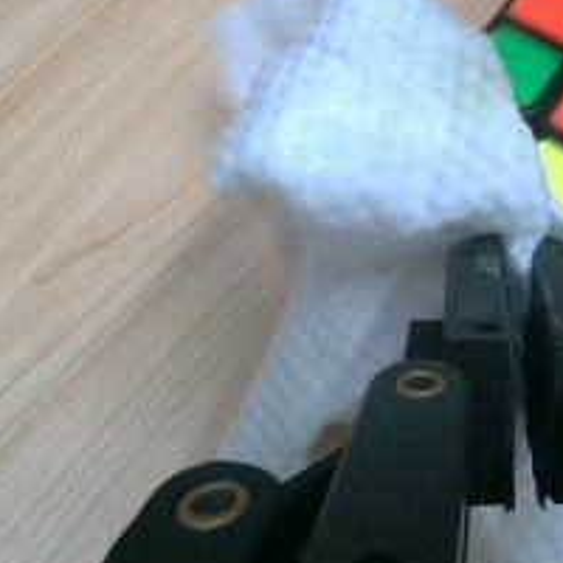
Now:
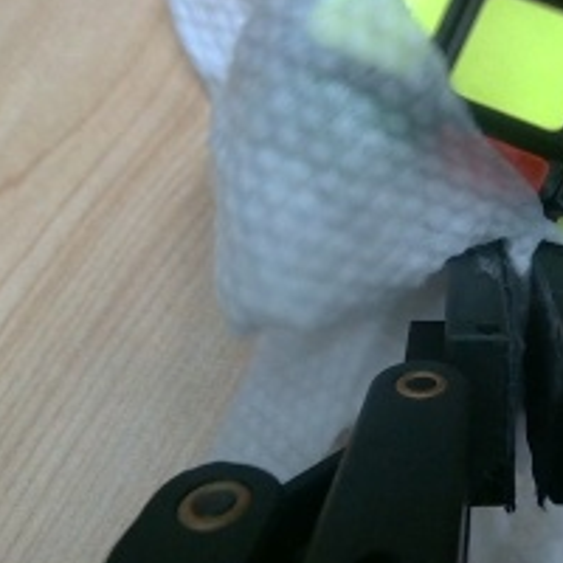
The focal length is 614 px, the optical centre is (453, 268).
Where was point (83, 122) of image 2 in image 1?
[167, 203]
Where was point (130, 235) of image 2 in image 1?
[196, 298]
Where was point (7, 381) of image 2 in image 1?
[65, 413]
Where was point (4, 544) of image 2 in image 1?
out of view
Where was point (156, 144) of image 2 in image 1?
[227, 227]
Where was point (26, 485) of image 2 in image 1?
[67, 510]
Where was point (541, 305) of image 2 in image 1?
on the gripper
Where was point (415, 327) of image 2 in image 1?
on the gripper
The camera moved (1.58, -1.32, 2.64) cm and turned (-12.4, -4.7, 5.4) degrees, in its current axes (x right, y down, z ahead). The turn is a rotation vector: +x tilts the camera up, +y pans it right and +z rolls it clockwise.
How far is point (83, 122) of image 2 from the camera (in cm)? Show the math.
Match in image 1: (167, 203)
Lens distortion: small
Without the rotation = (167, 203) rotated by (12.4, 4.7, -5.4) degrees = (205, 94)
Disparity in x = 205 - 83 = 122 px
Pixels from centre = 205 - 453 = -248 px
Depth = (focal length × move right - pixels from centre × move ahead) / disparity = (614 × 1.58 - (-248) × 2.64) / 122 = (970.12 - (-654.72)) / 122 = 1624.84 / 122 = 13.3 cm
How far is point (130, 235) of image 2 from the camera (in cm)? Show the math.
Match in image 1: (196, 298)
Lens distortion: small
Without the rotation = (196, 298) rotated by (12.4, 4.7, -5.4) degrees = (249, 187)
Disparity in x = 249 - 130 = 119 px
Pixels from centre = 249 - 453 = -204 px
Depth = (focal length × move right - pixels from centre × move ahead) / disparity = (614 × 1.58 - (-204) × 2.64) / 119 = (970.12 - (-538.56)) / 119 = 1508.68 / 119 = 12.7 cm
